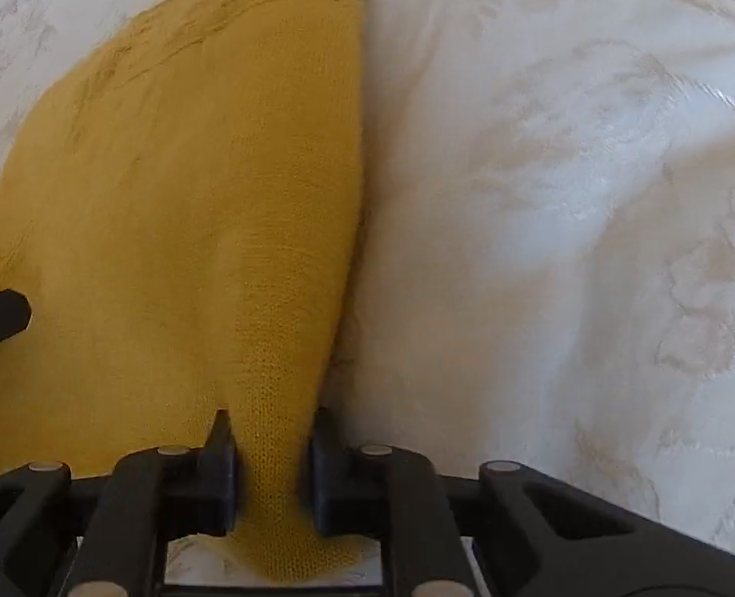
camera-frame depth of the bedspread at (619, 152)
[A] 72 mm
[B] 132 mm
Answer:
B
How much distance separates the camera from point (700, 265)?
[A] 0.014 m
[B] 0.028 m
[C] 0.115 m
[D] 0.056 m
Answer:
C
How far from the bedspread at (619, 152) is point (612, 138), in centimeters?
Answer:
0.4 cm
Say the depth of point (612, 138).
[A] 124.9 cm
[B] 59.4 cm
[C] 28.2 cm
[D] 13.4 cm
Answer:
D
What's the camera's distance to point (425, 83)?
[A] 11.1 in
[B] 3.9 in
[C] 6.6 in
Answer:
C
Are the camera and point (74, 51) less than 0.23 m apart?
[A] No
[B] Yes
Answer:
A
